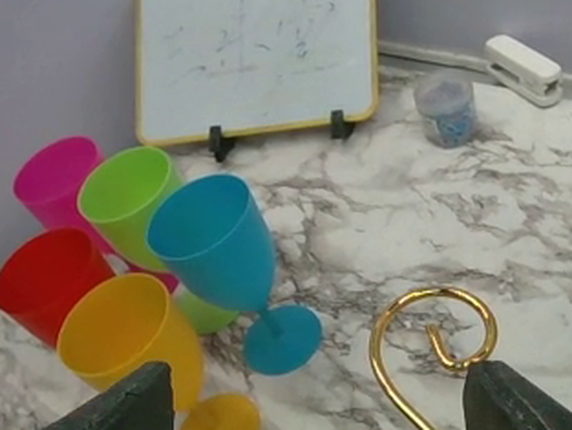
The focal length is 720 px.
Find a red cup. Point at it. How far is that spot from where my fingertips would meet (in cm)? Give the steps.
Where the fingertips would meet: pixel (319, 373), depth ≈ 14.9 cm
Red cup: pixel (59, 264), depth ≈ 57.2 cm
Ahead = object depth − fingertip depth = 57.2 − 14.9 = 42.3 cm
Right of the fingertips ≈ -22.7 cm
Down from the fingertips ≈ -3.5 cm
Distance = √(ahead² + right² + down²) = √(42.3² + (-22.7)² + (-3.5)²) = 48.1 cm
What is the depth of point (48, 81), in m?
0.82
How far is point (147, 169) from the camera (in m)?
0.61
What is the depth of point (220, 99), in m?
0.82
